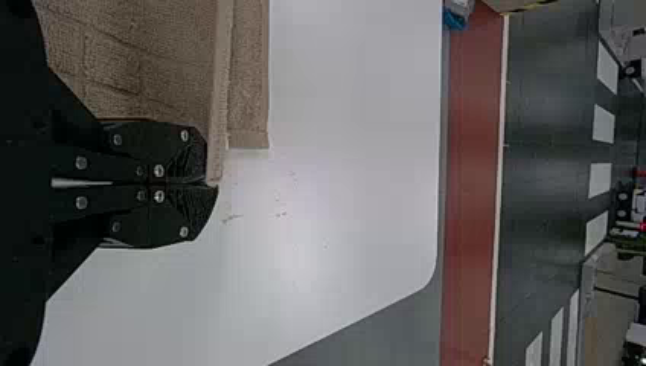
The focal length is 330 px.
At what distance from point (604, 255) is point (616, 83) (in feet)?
10.91

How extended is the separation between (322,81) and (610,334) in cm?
971.4

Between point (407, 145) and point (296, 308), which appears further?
point (407, 145)

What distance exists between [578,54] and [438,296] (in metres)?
4.08

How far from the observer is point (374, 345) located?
1695 millimetres

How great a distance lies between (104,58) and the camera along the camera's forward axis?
207mm

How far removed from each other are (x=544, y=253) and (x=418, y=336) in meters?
2.63

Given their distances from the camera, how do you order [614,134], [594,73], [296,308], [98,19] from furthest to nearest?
[614,134] > [594,73] > [296,308] > [98,19]

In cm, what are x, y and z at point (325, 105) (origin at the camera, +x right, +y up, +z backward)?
(-0.3, 7.4, -32.6)

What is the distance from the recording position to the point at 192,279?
0.814ft

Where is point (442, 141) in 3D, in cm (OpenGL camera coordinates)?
(71.2, 25.1, -205.1)

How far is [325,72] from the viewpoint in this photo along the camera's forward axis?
0.32 metres

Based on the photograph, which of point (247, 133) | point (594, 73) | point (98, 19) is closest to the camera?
point (98, 19)

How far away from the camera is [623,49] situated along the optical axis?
595.6 cm

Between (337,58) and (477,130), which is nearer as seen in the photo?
(337,58)

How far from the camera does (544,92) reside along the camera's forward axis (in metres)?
3.40

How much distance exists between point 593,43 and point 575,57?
104.3cm

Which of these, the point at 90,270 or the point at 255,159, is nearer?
the point at 90,270

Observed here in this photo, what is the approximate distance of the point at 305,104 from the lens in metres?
0.31

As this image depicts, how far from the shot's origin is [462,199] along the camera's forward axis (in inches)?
89.82

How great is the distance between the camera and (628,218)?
708.2cm

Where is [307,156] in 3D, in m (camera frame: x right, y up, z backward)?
(-0.020, 0.024, -0.315)

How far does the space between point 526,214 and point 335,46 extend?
3529 mm
